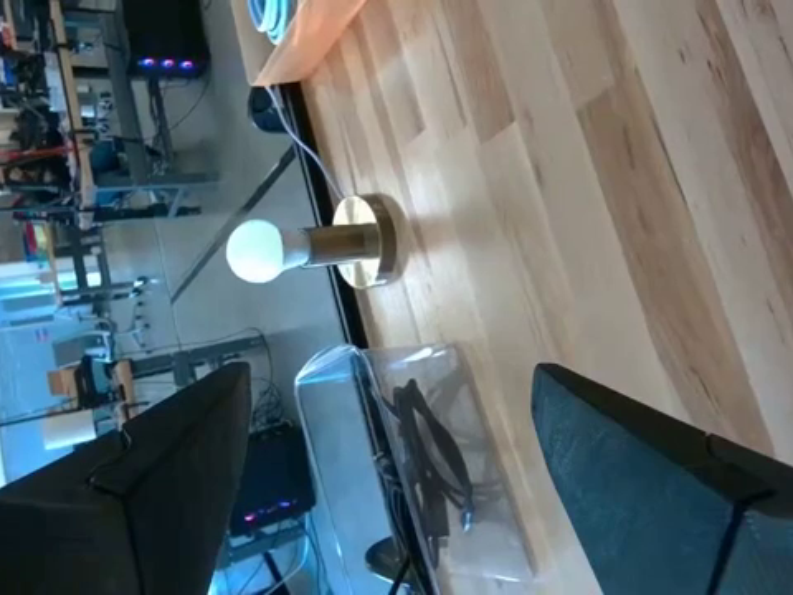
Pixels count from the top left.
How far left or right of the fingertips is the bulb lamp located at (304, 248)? left: 4.7 centimetres
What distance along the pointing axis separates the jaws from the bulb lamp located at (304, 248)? 40.4 centimetres
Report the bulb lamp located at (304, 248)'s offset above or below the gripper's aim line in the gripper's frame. down: 7.2 centimetres
